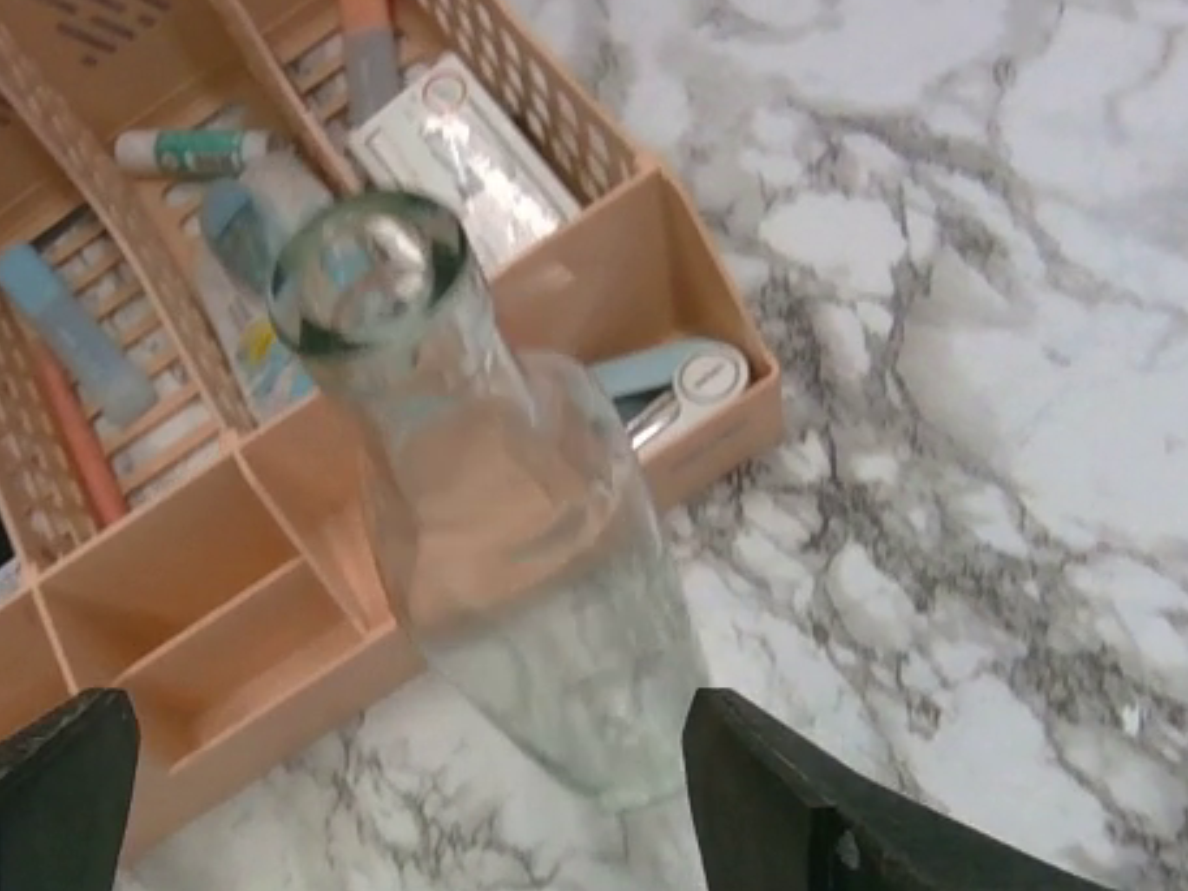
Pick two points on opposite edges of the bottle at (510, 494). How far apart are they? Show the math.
Actual size ~ 5.1 cm
Opposite edges: (374, 551), (629, 446)
Size in pixels = sqrt((629 - 374)**2 + (551 - 446)**2) = 276 px
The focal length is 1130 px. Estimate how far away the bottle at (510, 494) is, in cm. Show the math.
Depth = focal length * actual size / size in pixels = 1130 * 5.1 / 276 = 20.9 cm
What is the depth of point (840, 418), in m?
0.40
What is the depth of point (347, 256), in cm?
15.5
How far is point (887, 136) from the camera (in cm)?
43.7
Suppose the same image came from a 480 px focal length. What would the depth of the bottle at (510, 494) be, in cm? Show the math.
Depth = focal length * actual size / size in pixels = 480 * 5.1 / 276 = 8.9 cm
